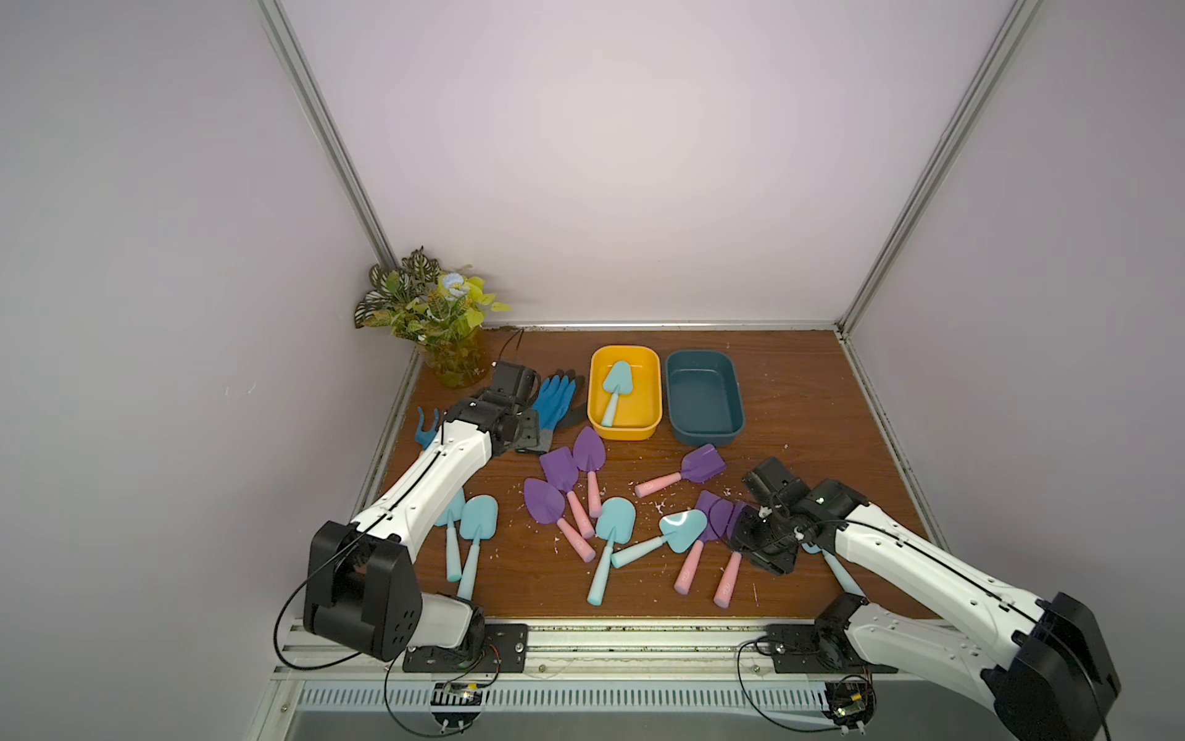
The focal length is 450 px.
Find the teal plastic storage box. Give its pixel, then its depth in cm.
(702, 388), 108.9 cm
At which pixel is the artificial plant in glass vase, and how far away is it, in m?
(439, 308), 0.996 m
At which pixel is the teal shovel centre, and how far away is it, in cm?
(615, 520), 88.4 cm
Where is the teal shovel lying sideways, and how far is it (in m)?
(679, 530), 0.868 m
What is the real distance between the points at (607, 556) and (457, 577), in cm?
27.3
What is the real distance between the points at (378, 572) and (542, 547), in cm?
48.6
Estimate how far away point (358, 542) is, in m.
0.442
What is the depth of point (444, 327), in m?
0.980
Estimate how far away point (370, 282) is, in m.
0.980
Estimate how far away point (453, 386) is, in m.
1.110
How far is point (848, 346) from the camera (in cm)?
124.5
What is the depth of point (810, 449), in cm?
99.4
